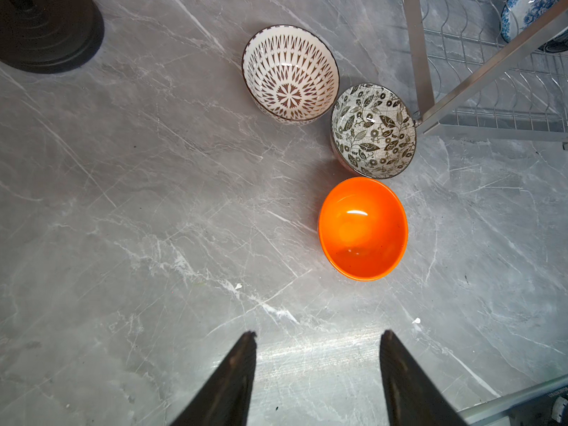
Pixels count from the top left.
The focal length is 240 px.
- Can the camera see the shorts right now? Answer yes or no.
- no
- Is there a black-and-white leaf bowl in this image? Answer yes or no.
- yes
